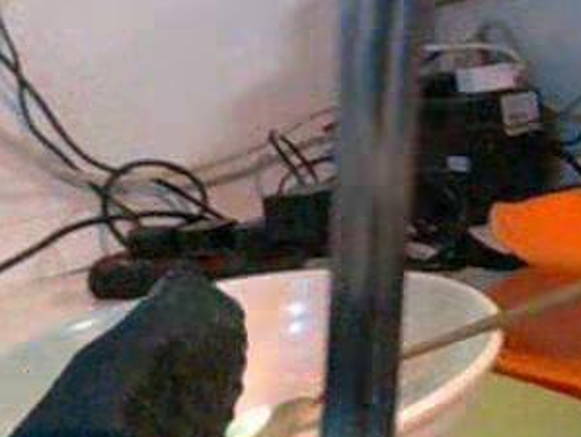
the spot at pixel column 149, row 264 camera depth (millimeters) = 602
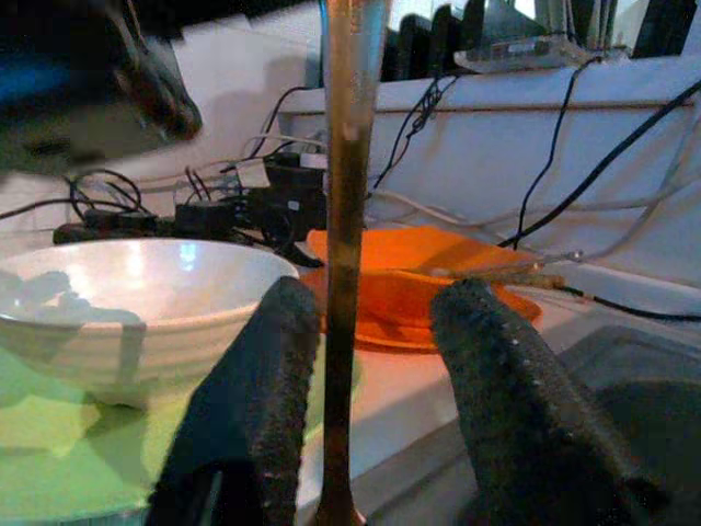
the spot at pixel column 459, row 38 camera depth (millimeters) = 616
